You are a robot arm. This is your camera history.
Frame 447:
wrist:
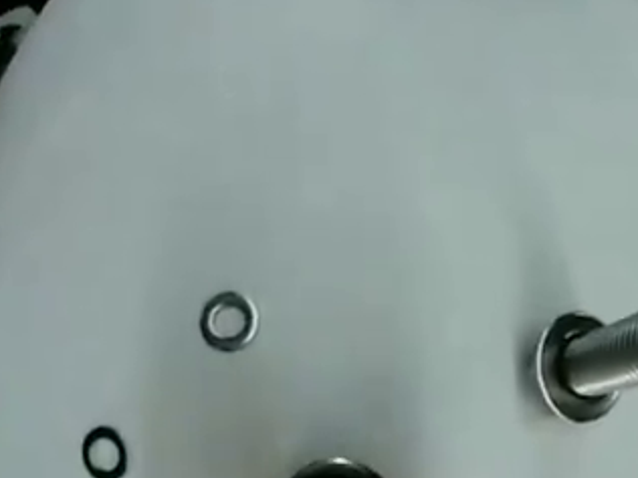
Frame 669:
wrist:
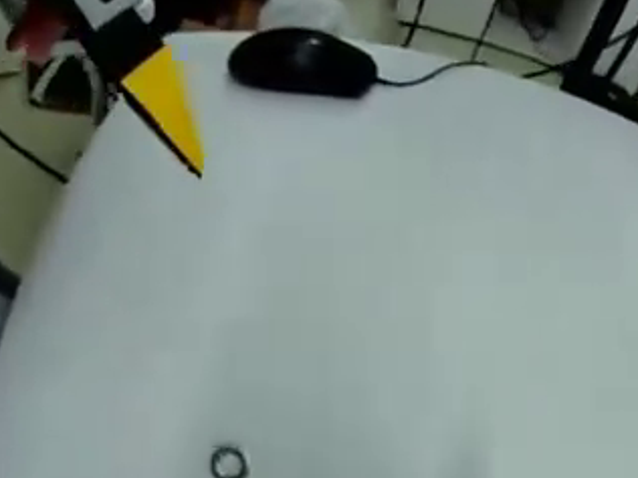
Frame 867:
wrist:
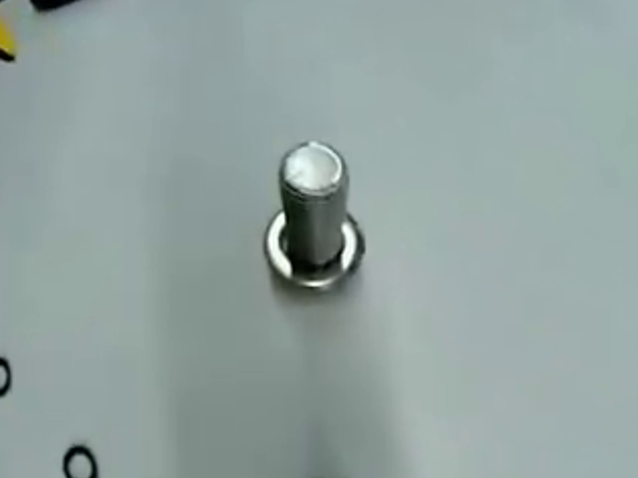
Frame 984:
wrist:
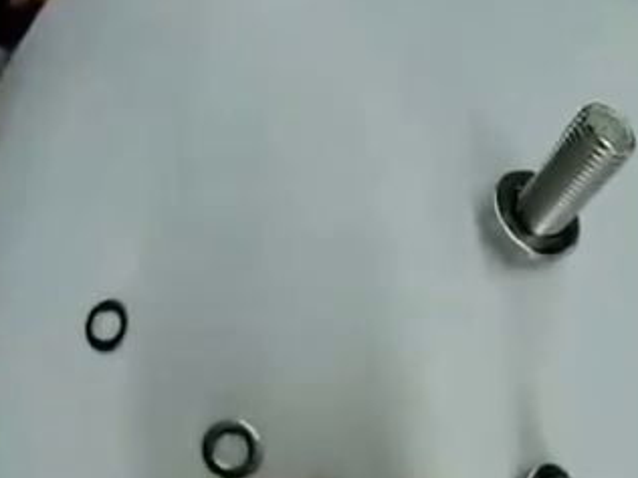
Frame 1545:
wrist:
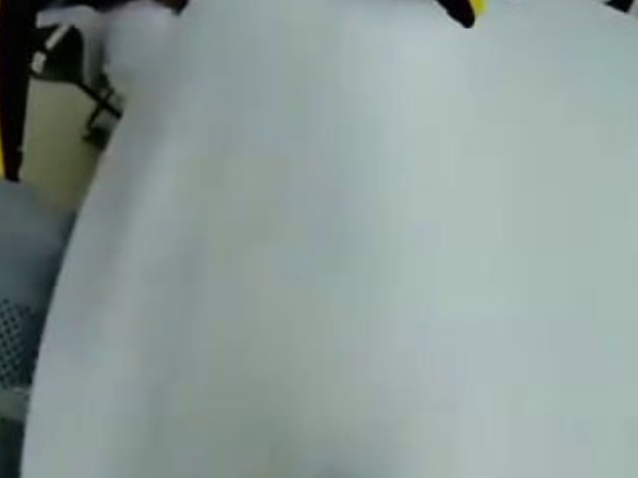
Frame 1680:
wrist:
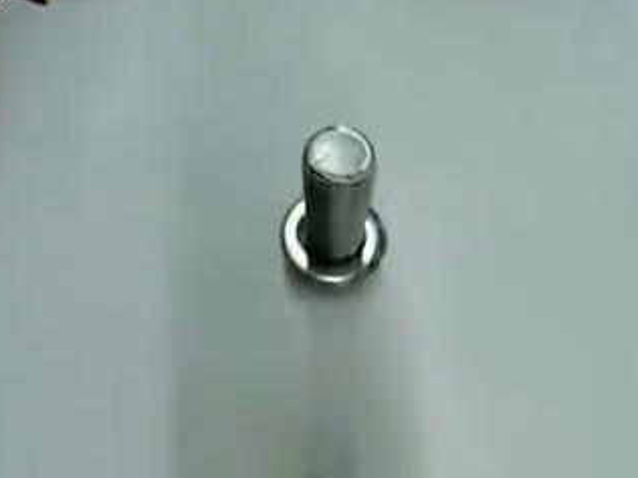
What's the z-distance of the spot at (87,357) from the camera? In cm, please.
approximately 14.8 centimeters
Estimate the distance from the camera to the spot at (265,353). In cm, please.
approximately 14.8 centimeters
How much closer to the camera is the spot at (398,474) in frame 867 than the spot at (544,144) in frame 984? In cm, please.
4.0 centimeters
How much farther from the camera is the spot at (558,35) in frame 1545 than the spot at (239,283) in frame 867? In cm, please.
7.1 centimeters
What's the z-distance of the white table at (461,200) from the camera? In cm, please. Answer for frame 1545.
approximately 16.4 centimeters
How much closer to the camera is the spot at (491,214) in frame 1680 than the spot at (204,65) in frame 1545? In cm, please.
3.7 centimeters
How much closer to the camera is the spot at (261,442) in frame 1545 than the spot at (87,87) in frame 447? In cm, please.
6.6 centimeters
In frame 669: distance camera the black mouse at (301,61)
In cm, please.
approximately 28.8 centimeters
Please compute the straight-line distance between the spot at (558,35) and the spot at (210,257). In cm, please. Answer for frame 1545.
approximately 26.7 centimeters
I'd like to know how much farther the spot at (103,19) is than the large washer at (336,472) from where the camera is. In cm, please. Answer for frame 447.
approximately 10.2 centimeters
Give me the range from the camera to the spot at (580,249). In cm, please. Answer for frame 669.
approximately 24.2 centimeters
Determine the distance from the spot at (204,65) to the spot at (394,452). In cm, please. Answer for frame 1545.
approximately 20.1 centimeters
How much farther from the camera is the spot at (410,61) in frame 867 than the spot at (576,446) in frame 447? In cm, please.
11.0 centimeters
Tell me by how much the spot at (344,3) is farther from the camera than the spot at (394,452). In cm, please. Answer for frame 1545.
approximately 12.3 centimeters
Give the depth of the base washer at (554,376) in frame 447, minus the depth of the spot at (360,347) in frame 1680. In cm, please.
-3.9 centimeters
